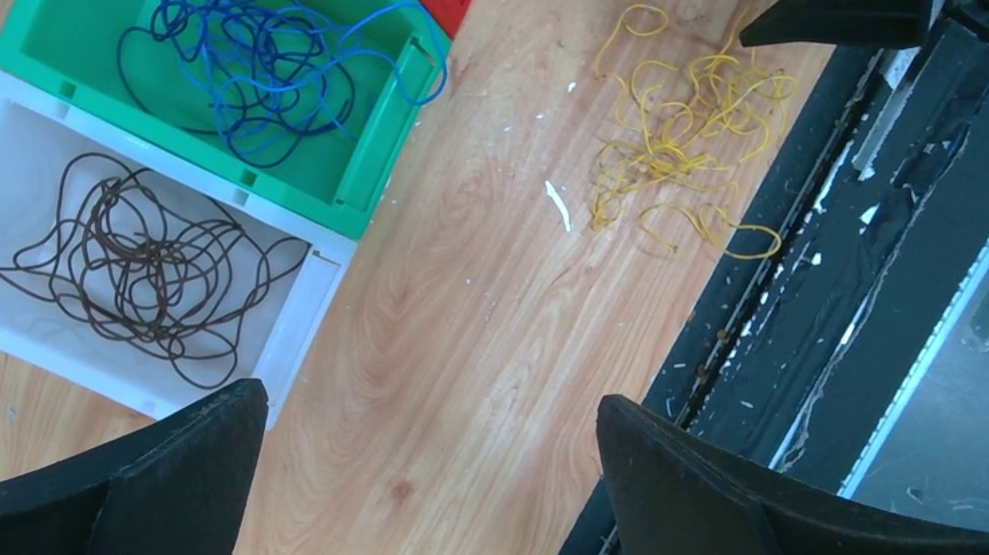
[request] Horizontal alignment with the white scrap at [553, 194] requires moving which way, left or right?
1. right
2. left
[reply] 1. right
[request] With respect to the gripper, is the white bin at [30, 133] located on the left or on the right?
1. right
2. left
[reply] 2. left
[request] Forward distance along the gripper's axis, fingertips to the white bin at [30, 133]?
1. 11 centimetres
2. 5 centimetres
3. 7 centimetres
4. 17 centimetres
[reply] 4. 17 centimetres
